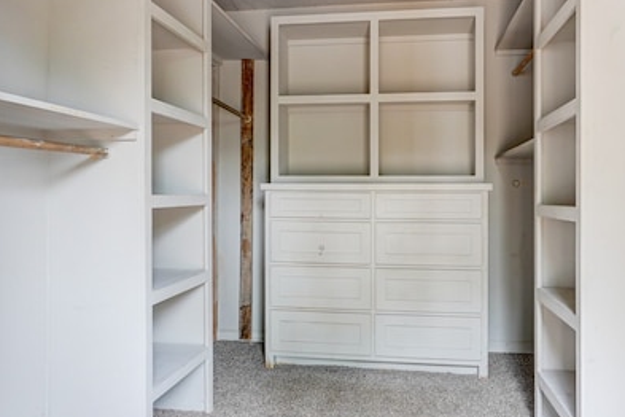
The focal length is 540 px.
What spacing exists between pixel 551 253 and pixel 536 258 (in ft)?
0.19

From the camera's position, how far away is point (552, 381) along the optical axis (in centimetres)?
205

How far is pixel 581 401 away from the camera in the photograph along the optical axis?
1.59m

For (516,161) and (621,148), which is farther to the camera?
(516,161)

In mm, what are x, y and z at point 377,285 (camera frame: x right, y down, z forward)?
(352, 420, 2932)

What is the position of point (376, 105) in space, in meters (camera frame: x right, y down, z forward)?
(0.36, -0.59, 3.12)

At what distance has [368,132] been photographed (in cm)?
346

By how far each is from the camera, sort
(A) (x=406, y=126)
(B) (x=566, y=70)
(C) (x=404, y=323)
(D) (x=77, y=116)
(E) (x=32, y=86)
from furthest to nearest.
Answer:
(A) (x=406, y=126), (C) (x=404, y=323), (B) (x=566, y=70), (E) (x=32, y=86), (D) (x=77, y=116)

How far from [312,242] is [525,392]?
4.28 ft

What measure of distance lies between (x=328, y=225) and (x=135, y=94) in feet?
4.71

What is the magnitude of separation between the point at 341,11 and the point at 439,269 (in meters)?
1.78

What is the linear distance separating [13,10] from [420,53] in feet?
7.79

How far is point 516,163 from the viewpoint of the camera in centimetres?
337

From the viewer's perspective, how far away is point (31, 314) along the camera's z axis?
178 centimetres

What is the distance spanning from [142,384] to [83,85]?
1.03 metres

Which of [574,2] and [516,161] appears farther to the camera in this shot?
[516,161]

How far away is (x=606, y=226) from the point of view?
5.22 feet

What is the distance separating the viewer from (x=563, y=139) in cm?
219

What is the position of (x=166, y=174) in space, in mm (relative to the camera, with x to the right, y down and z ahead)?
(-649, -150, 2386)

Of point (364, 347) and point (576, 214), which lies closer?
point (576, 214)

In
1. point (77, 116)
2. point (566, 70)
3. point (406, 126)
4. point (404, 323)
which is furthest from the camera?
point (406, 126)

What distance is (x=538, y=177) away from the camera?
7.22ft

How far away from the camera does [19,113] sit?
141 cm
